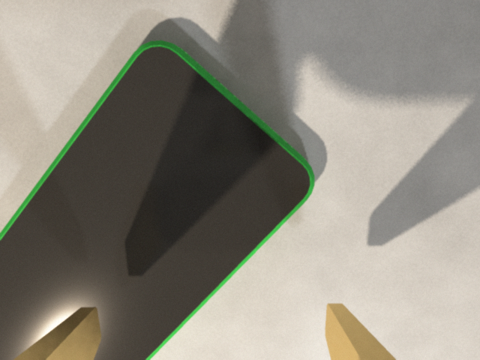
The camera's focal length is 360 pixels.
- side shift to align with the phone (meters; positive means left): +0.024
- wrist image vertical delta from the gripper's centerline to the phone (meters; positive means up): +0.035
- the surface at column 422, row 295 lateral offset from the fingertips (meters; count left as positive): -0.085
- Image vertical correction to aim the fingers at the surface at column 108, row 44: up
- L/R of the surface at column 108, row 44 w.r.t. gripper: left
- measured depth of the phone (meters): 0.128
